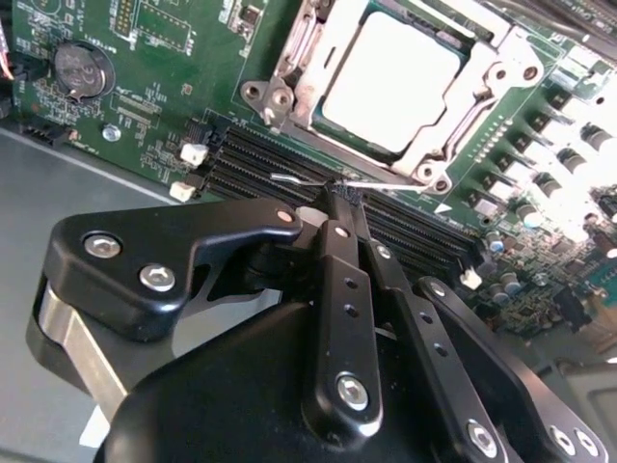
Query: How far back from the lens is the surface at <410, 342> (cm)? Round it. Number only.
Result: 8
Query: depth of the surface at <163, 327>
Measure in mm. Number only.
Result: 71
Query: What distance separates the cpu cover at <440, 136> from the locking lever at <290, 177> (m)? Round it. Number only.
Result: 0.07
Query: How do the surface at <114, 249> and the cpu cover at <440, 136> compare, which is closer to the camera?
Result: surface at <114, 249>
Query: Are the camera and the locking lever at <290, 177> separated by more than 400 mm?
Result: No.
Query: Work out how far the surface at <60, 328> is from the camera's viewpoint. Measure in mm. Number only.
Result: 73
